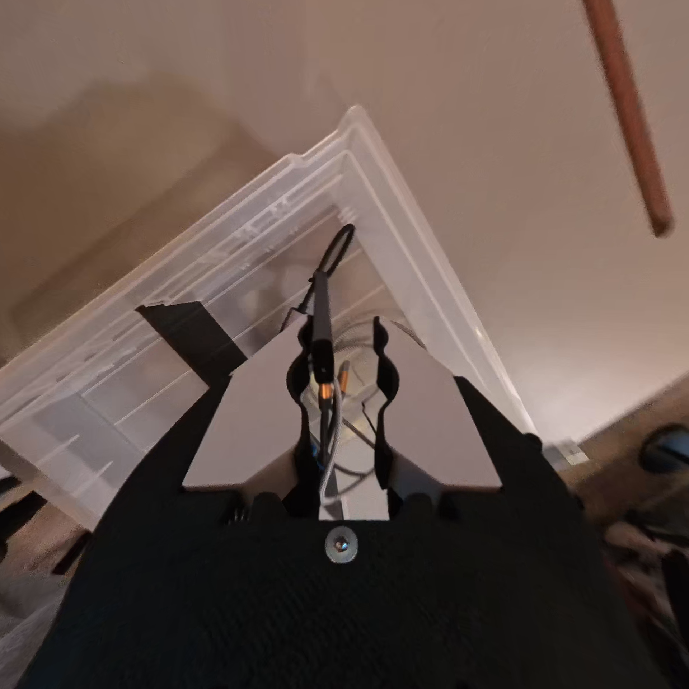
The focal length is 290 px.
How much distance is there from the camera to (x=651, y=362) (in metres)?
0.295

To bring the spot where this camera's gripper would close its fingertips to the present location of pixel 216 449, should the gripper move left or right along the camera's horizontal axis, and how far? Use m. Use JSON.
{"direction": "left", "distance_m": 0.031}

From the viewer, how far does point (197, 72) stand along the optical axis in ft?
0.639

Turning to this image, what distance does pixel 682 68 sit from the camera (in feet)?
0.733

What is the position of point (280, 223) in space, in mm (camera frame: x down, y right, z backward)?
(-75, -40, -179)

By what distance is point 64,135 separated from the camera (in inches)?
7.73

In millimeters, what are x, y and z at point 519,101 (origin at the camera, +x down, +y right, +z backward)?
(-184, 132, -219)

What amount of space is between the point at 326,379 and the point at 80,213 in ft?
0.761

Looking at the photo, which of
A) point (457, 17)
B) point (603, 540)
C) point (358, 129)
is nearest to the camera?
point (358, 129)

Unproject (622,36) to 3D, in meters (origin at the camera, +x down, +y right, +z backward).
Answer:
(-0.228, 0.206, -0.214)

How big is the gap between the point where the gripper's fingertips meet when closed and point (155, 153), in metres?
0.188

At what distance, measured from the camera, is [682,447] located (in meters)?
1.240

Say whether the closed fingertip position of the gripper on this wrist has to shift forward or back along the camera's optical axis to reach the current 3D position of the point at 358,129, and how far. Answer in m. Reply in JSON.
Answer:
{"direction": "back", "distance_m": 0.027}

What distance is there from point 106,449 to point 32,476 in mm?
90

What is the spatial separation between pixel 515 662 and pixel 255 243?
0.666 feet

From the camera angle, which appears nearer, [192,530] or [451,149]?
[192,530]

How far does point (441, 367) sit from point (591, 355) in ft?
0.928

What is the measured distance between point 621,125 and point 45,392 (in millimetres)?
465

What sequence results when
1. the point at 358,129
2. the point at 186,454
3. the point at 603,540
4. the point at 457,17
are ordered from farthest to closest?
1. the point at 603,540
2. the point at 457,17
3. the point at 358,129
4. the point at 186,454

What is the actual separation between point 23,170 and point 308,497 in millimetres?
288

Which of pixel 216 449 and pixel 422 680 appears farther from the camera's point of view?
pixel 216 449

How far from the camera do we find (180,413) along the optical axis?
256mm

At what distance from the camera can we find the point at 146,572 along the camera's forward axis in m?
0.050

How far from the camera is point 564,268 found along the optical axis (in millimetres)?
259

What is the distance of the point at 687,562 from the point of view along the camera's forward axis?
1177mm

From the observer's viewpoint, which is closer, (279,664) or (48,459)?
(279,664)

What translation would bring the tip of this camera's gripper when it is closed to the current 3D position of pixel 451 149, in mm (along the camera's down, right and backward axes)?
(-137, 83, -70)
